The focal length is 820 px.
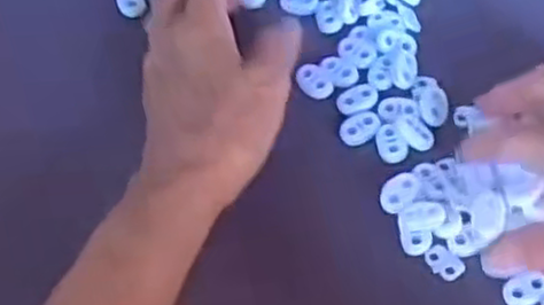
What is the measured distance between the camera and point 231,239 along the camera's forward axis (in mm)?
418

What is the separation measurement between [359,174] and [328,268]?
0.051 metres

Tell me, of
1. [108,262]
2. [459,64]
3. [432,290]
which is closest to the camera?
[108,262]

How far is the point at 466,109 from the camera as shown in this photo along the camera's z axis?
0.424 metres

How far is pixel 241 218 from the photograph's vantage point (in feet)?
1.387

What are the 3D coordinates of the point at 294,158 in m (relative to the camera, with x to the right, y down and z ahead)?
(0.012, 0.003, 0.433)

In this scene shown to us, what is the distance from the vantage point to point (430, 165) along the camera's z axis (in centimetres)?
40.7

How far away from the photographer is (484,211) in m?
0.377

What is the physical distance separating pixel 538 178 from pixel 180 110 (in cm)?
17.0

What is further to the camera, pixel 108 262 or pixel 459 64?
pixel 459 64

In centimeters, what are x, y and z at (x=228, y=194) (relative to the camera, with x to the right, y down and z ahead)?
(-1.9, 1.9, 37.9)

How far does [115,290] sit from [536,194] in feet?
0.628

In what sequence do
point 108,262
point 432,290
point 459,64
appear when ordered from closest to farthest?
1. point 108,262
2. point 432,290
3. point 459,64

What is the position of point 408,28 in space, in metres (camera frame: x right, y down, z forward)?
(0.076, -0.070, 0.460)

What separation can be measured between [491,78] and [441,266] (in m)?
0.117

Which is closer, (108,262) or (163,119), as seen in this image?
(108,262)

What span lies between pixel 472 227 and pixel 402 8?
149mm

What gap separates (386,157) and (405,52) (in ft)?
0.224

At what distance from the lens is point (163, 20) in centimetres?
43.9

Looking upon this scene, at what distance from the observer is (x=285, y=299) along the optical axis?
399mm

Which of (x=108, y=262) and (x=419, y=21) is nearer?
(x=108, y=262)

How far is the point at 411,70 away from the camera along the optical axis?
1.452 ft

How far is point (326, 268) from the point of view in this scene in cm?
40.4
